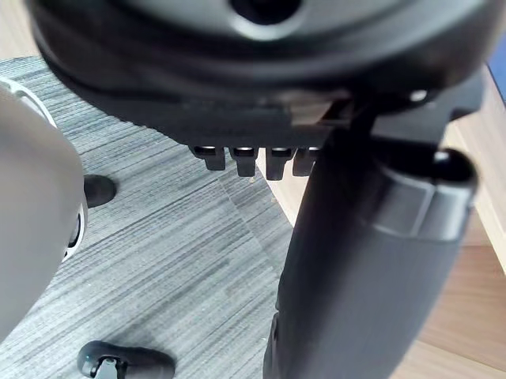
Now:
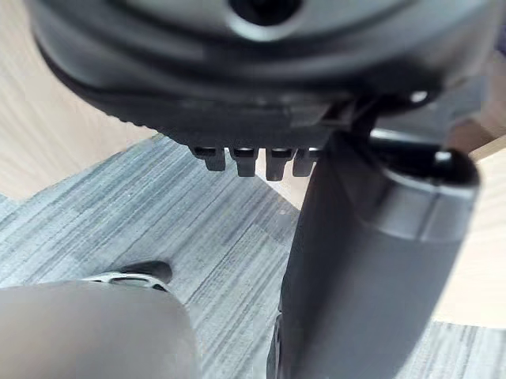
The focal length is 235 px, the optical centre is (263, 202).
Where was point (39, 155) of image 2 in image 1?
[12, 19]
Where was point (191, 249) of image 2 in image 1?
[146, 180]
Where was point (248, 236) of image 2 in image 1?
[208, 189]
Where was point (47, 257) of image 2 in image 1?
out of view
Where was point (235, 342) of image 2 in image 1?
[158, 282]
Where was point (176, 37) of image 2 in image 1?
on the gripper
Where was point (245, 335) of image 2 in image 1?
[171, 280]
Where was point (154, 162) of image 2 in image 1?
hidden
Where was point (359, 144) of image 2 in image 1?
on the gripper
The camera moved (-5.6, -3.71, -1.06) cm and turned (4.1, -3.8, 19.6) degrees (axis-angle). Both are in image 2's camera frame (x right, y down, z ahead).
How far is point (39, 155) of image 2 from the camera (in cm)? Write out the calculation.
Match in image 1: (12, 19)
Lens distortion: too large to triangulate
Depth by eye ≈ 40.7 cm
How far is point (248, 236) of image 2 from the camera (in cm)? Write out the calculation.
Match in image 1: (208, 189)
Lens distortion: small
Without the rotation = (208, 189) rotated by (-4.1, 3.8, -19.6) degrees = (226, 222)
Disparity in x = 226 - 248 = -22 px
Pixels from centre = 226 - 263 = -37 px
Depth = (focal length × move right - pixels from centre × move ahead) / disparity = (235 × (-5.6) - (-37) × (-1.06)) / (-22) = (-1316 - 39.22) / (-22) = -1355.22 / (-22) = 61.6 cm
